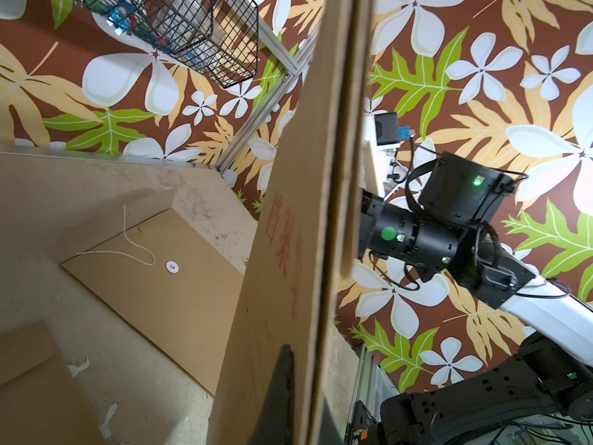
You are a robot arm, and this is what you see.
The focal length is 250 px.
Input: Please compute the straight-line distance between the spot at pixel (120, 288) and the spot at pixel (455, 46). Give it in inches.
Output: 33.5in.
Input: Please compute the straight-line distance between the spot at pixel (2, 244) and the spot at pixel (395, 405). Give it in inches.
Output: 25.1in.
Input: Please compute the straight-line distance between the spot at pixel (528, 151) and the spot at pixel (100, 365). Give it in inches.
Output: 34.5in.
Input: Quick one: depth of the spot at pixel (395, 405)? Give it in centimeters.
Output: 46.6cm.
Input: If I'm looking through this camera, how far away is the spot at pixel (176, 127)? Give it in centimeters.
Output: 63.4cm.
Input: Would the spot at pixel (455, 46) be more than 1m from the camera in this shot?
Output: No.
